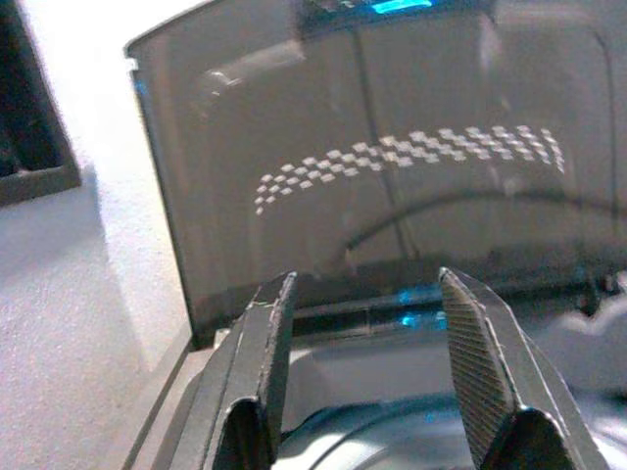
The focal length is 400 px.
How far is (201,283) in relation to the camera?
37.6 cm

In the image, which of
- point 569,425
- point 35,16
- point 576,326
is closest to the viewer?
point 569,425

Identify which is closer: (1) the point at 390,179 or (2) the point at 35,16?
(1) the point at 390,179

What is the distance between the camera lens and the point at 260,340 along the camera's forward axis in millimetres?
78

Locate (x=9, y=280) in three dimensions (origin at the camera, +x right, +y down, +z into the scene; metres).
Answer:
(-0.286, 0.044, 0.368)

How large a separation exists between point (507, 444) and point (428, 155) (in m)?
0.296

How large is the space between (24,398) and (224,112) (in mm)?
324

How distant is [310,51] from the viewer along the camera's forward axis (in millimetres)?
322

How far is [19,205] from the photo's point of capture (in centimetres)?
38.7

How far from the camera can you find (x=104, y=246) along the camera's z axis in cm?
50.4

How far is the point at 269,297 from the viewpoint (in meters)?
0.091

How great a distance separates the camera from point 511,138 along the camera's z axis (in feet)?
1.100

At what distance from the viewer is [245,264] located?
37.2cm

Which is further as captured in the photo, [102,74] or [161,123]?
[102,74]

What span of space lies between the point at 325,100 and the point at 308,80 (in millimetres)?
21

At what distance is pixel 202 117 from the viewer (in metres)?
0.339

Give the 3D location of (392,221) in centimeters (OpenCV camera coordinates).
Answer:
(6.8, -1.1, 36.1)

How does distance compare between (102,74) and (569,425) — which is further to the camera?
(102,74)

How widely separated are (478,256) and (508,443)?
31.9 centimetres

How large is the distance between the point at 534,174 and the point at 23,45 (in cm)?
53.9

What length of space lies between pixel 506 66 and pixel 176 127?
0.277 meters

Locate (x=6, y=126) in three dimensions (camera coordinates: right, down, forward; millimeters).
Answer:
(-317, -109, 405)

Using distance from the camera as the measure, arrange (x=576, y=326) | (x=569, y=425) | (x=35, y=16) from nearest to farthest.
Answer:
(x=569, y=425) → (x=576, y=326) → (x=35, y=16)
